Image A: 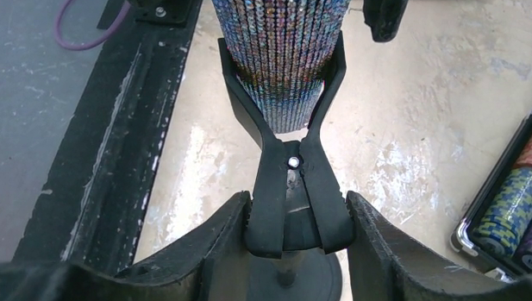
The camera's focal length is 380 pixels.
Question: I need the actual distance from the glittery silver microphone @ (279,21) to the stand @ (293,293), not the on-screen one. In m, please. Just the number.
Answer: 0.308

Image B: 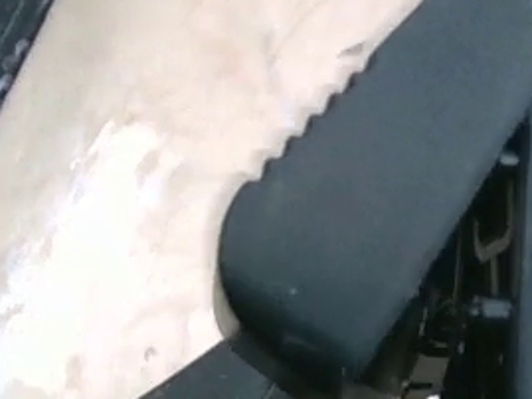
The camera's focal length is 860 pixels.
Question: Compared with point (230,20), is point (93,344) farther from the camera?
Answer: Nope.

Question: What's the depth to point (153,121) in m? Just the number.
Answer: 0.387

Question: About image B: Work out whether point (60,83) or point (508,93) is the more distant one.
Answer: point (60,83)

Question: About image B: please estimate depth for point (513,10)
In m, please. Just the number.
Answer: 0.068

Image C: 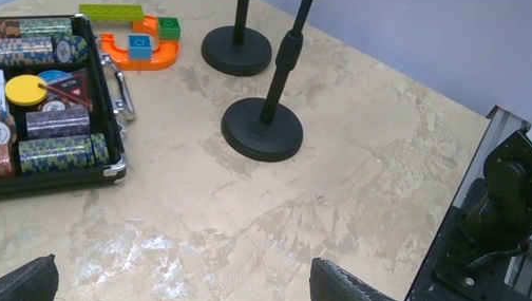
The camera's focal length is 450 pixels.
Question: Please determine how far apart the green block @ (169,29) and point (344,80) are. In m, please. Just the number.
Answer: 0.285

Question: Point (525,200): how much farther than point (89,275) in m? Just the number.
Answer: 0.068

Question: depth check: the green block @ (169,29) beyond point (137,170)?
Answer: Yep.

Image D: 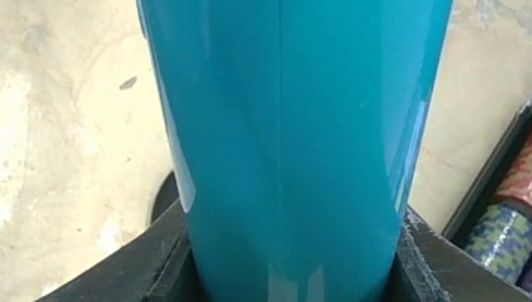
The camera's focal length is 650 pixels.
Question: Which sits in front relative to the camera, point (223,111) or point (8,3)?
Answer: point (223,111)

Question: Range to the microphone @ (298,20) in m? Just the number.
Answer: 0.064

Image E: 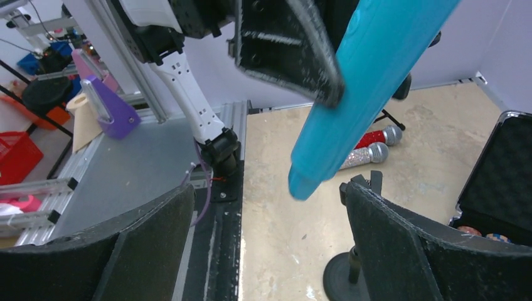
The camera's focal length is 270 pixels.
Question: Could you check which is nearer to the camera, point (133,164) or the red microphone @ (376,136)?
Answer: red microphone @ (376,136)

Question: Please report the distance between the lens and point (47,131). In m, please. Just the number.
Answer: 2.441

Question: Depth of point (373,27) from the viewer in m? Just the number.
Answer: 0.110

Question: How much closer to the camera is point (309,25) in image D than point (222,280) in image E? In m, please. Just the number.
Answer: 0.485

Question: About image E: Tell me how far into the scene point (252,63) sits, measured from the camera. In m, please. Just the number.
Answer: 0.167

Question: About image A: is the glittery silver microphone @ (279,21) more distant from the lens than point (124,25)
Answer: Nope.

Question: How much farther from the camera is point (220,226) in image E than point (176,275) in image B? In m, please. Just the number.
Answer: 0.282

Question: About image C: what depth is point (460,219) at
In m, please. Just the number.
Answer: 0.578

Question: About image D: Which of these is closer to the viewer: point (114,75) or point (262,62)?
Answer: point (262,62)

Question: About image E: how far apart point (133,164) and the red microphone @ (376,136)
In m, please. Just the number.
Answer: 0.695

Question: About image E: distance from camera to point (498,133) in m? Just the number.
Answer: 0.441

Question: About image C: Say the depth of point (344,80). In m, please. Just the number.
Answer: 0.755

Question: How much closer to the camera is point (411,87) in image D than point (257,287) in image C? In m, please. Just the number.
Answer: 0.380

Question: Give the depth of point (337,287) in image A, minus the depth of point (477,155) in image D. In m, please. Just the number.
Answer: -0.121

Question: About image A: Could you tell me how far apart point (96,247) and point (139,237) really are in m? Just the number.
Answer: 0.041

